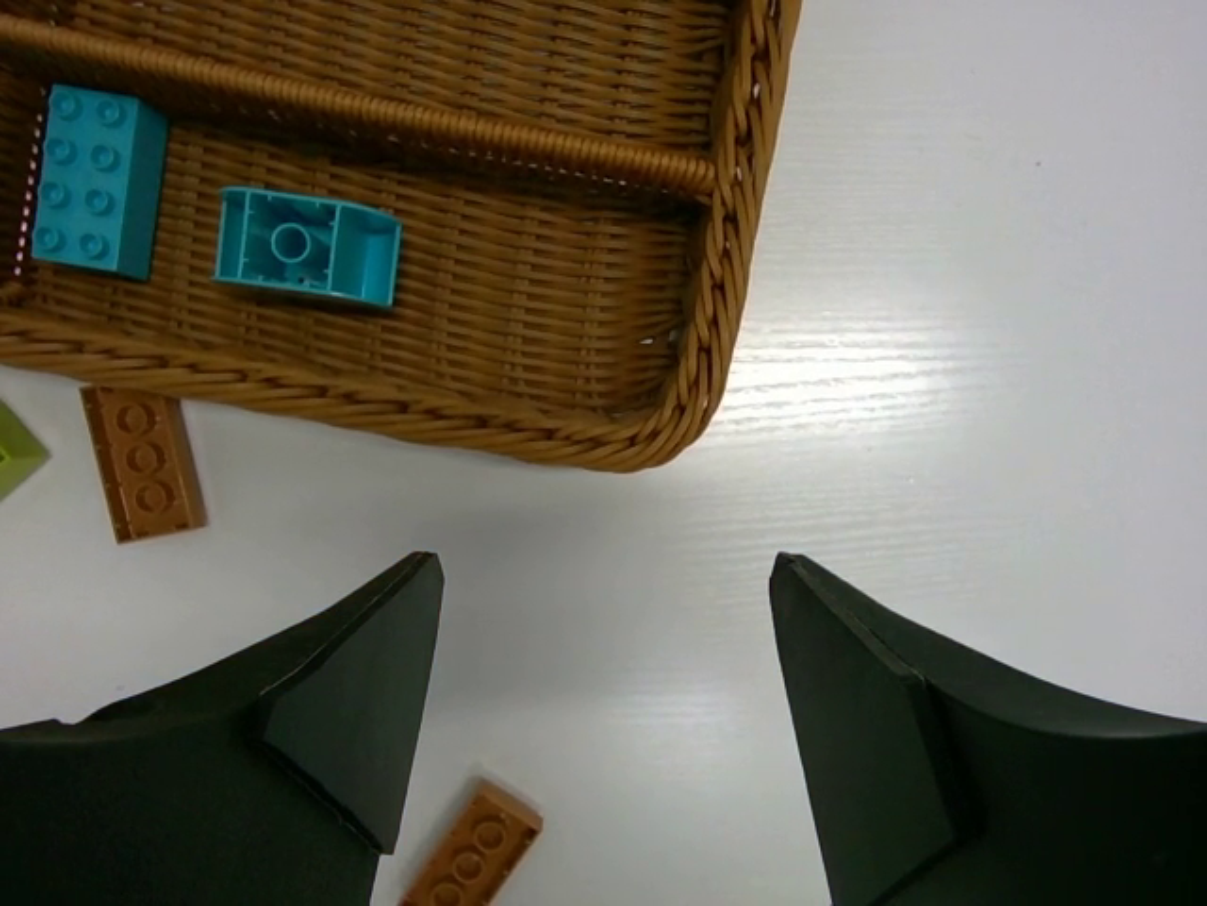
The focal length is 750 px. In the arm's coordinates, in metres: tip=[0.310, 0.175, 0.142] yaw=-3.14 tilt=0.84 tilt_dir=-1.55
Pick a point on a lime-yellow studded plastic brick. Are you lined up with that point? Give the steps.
Lime-yellow studded plastic brick: at (23, 453)
Spot straight below the gripper: (615, 507)
Error right in the image ≈ -0.230 m
Error up in the image ≈ 0.022 m
Image right, in the arm's axes = (cos(yaw), sin(yaw)) = (cos(-3.14), sin(-3.14)) = (-1.000, -0.002)
Image up, in the arm's axes = (-sin(yaw), cos(yaw)) = (0.002, -1.000)
Move = error right · image right + error up · image up = -0.230 · (-1.000, -0.002) + 0.022 · (0.002, -1.000) = (0.230, -0.022) m
Target = tip + move = (0.310, 0.175) + (0.230, -0.022) = (0.540, 0.153) m
Distance to move = √(0.230² + (-0.022)²) = 0.231 m
Lined up (within 0.02 m)? 0.231 ≥ 0.02, so no
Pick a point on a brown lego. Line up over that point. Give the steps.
Brown lego: at (140, 442)
Spot straight below the gripper: (615, 507)
Error right in the image ≈ -0.187 m
Error up in the image ≈ 0.027 m
Image right, in the arm's axes = (cos(yaw), sin(yaw)) = (cos(-3.14), sin(-3.14)) = (-1.000, -0.002)
Image up, in the arm's axes = (-sin(yaw), cos(yaw)) = (0.002, -1.000)
Move = error right · image right + error up · image up = -0.187 · (-1.000, -0.002) + 0.027 · (0.002, -1.000) = (0.187, -0.027) m
Target = tip + move = (0.310, 0.175) + (0.187, -0.027) = (0.497, 0.148) m
Distance to move = √(0.187² + (-0.027)²) = 0.189 m
Lined up to begin with (within 0.02 m)? 0.189 ≥ 0.02, so no
